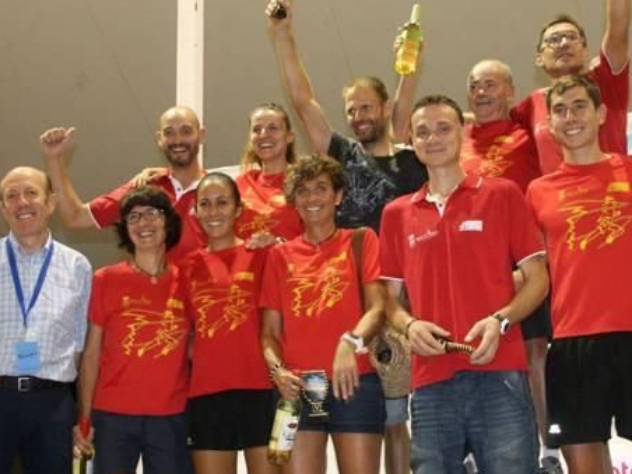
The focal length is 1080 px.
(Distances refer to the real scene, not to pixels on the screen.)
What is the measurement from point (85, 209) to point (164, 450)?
1.10 metres

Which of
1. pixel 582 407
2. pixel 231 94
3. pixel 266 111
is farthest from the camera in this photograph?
pixel 231 94

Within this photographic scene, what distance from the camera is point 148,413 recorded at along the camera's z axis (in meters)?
3.43

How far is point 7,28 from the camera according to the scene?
7.88 metres

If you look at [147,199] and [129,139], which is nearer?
[147,199]

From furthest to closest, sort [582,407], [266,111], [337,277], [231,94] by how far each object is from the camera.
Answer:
[231,94] → [266,111] → [337,277] → [582,407]

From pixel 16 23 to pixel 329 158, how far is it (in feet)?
16.5

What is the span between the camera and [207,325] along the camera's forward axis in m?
3.47

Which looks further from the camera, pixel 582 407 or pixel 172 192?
pixel 172 192

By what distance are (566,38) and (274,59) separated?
13.0 feet

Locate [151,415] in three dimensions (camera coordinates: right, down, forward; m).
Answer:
(-0.52, 0.57, 3.43)

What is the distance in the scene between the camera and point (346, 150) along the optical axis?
365 cm

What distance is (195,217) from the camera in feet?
12.8

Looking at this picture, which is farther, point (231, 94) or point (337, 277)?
point (231, 94)

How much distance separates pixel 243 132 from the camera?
310 inches

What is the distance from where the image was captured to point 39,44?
7902 millimetres

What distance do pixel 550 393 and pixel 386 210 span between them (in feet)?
2.42

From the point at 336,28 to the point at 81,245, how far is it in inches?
175

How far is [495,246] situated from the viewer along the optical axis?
9.78ft

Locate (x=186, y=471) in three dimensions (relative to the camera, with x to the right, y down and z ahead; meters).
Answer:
(-0.41, 0.75, 3.45)

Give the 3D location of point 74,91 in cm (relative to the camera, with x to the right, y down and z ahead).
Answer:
(-177, -107, 812)

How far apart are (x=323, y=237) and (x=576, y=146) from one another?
841 mm

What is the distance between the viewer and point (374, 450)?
314 centimetres
